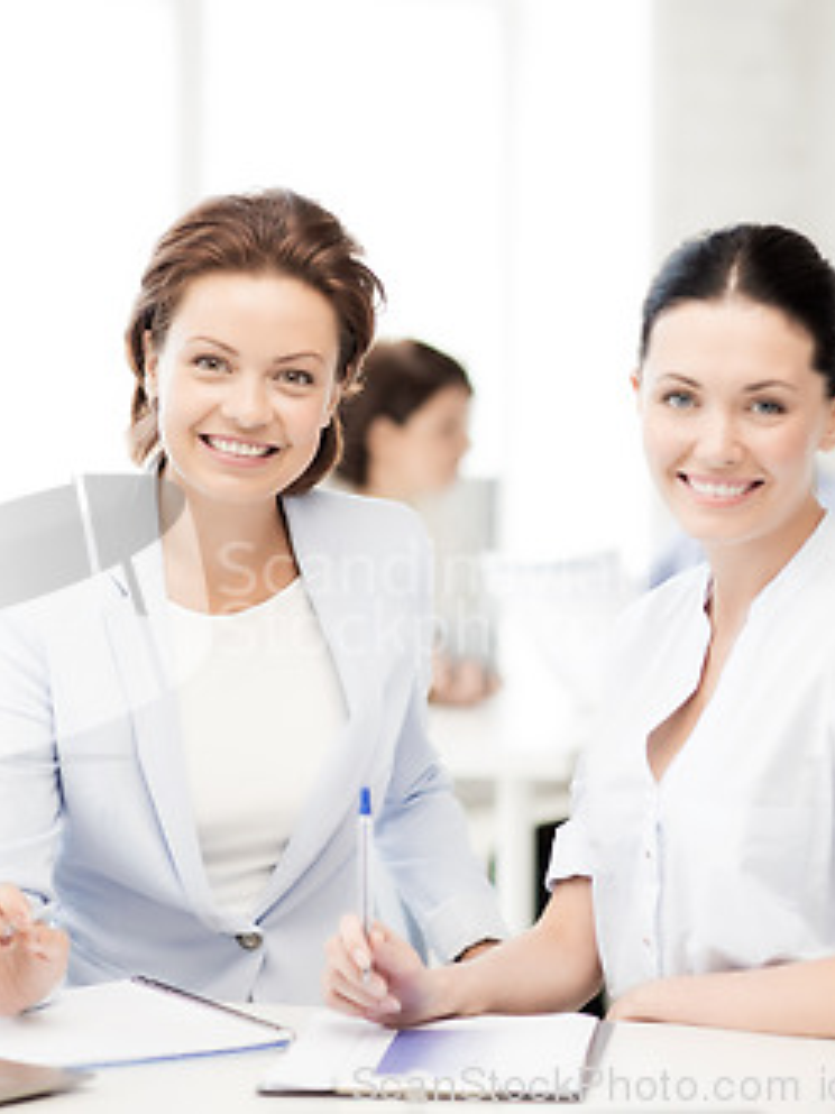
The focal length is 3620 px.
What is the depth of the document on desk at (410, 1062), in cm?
221.3
